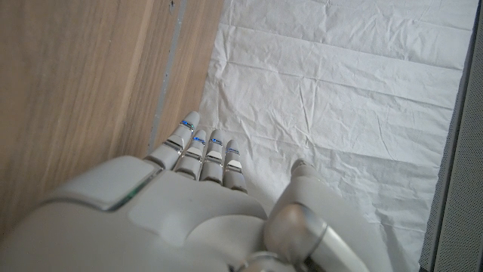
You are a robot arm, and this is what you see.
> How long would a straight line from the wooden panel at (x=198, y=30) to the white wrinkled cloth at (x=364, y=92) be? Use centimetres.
53.9
